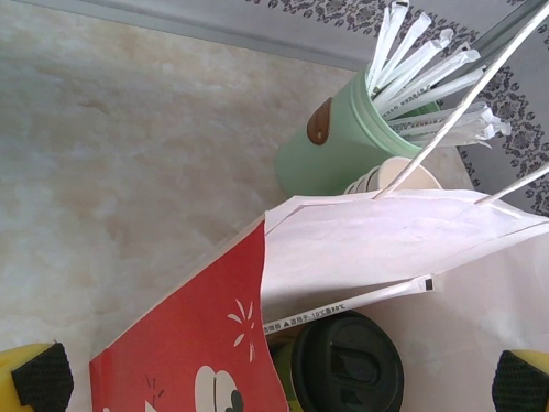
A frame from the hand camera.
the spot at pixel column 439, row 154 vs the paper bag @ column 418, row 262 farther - the spot at pixel column 439, row 154
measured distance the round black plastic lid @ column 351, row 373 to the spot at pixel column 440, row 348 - 7.5 centimeters
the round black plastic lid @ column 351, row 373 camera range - 28.6 centimeters
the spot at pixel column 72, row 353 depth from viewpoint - 32.0 centimeters
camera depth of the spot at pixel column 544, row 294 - 25.1 centimeters
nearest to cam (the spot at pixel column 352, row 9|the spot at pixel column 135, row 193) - the spot at pixel column 135, row 193
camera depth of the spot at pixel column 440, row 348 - 31.1 centimeters
